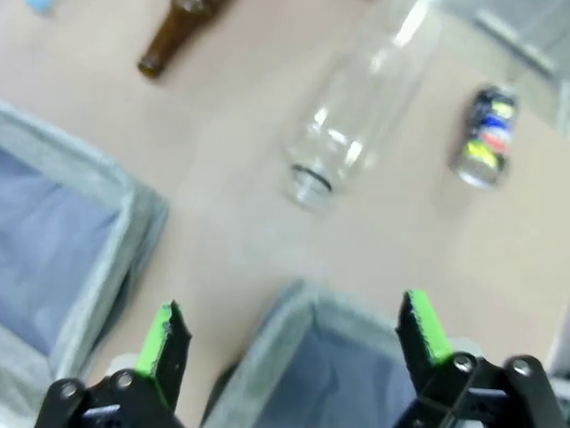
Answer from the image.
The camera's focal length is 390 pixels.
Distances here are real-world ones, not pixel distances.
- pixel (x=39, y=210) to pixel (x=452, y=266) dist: 0.340 m.
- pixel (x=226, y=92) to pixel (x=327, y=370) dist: 0.235 m.
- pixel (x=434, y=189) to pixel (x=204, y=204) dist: 0.181 m.
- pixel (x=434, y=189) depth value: 0.296 m.
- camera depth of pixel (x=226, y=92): 0.313 m.
